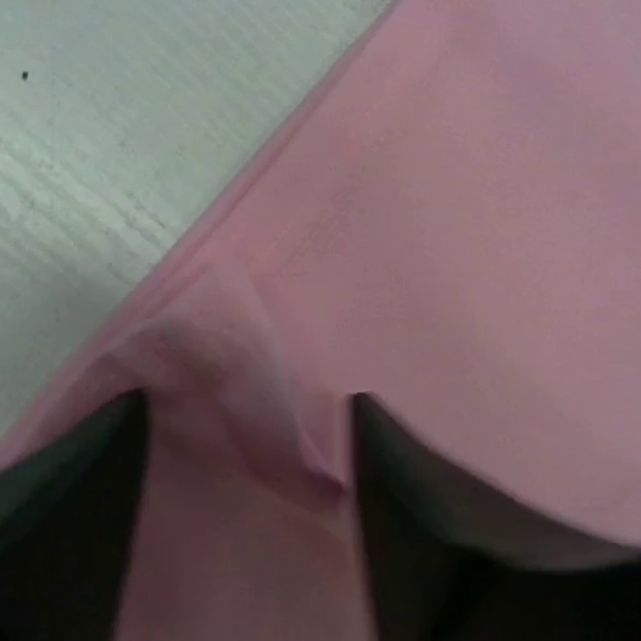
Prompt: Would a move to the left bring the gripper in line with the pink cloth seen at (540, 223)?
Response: No.

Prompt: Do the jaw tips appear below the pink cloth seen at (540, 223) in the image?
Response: Yes.

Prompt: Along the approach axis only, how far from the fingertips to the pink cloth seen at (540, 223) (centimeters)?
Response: Around 5.5 cm.

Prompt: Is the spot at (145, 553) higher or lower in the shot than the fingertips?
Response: Lower.

